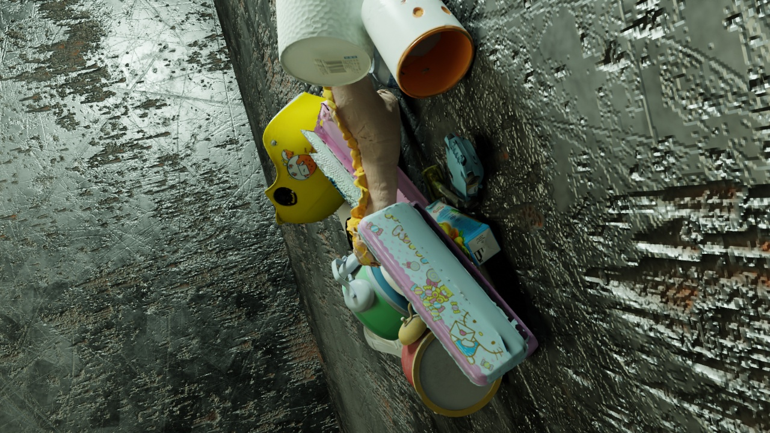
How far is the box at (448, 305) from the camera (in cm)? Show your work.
Edge pixels: (381, 209), (509, 370)
Actual span ~ 22.2 cm
Span in the image = sqrt((509 - 381)**2 + (370 - 209)**2) = 206 px
Focal length ~ 550 px
Depth = focal length * actual span / span in the image = 550 * 22.2 / 206 = 59.3 cm
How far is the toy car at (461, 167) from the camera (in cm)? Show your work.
Edge pixels: (457, 135), (473, 202)
Actual span ~ 7.6 cm
Span in the image = sqrt((473 - 457)**2 + (202 - 135)**2) = 69 px
Depth = focal length * actual span / span in the image = 550 * 7.6 / 69 = 60.6 cm
